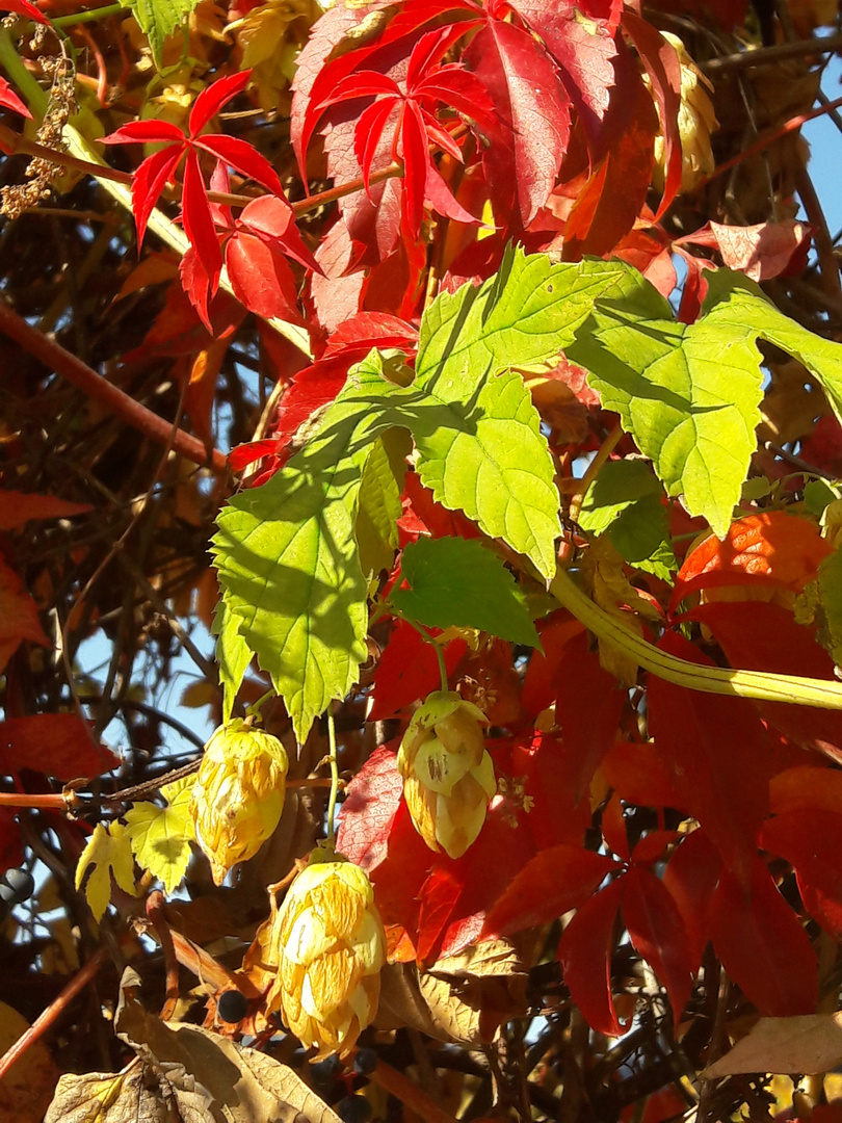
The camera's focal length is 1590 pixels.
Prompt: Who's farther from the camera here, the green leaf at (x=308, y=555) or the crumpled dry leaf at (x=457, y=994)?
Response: the crumpled dry leaf

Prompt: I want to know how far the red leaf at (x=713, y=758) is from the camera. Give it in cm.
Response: 34.4 cm

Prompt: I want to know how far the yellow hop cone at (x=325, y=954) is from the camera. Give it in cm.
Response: 31.3 cm

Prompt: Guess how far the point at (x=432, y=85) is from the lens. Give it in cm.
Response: 34.6 cm

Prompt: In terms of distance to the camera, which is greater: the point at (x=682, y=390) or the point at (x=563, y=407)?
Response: the point at (x=563, y=407)

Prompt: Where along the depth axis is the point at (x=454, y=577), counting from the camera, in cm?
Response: 32.9 cm

